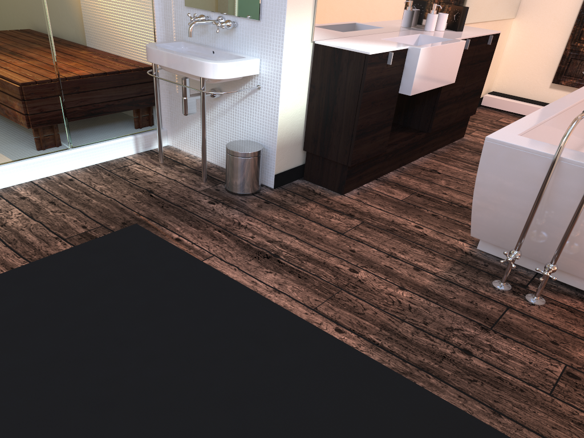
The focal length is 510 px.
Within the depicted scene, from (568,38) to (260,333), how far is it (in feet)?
17.2

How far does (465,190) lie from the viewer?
11.0 ft

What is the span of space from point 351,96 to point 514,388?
1729 mm

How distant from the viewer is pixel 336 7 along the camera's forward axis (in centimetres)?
286

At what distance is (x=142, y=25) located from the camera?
316cm

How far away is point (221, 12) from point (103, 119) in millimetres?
1021

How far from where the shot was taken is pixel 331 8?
283cm

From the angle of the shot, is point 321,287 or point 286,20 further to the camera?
point 286,20

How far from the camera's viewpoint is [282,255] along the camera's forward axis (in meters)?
2.48

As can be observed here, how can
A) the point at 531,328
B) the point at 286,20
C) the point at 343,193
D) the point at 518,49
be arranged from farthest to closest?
the point at 518,49
the point at 343,193
the point at 286,20
the point at 531,328

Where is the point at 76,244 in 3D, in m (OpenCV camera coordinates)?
(-1.03, 0.02, 2.43)

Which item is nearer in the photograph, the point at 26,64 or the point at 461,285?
the point at 461,285

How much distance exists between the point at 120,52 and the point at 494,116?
11.9 ft

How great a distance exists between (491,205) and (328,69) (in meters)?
1.18

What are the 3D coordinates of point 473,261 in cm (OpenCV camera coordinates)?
(92, 11, 256)

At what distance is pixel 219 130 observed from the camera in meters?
3.26

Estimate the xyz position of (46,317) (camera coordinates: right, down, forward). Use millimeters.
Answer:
(-383, 123, 788)

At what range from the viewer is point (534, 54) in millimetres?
5037

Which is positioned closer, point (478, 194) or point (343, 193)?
point (478, 194)

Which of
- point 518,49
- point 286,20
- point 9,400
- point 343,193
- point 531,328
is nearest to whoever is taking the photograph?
point 9,400

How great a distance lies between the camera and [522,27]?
5019 mm

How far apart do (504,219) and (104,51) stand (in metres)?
2.46

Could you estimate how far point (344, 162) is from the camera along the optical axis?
9.89ft
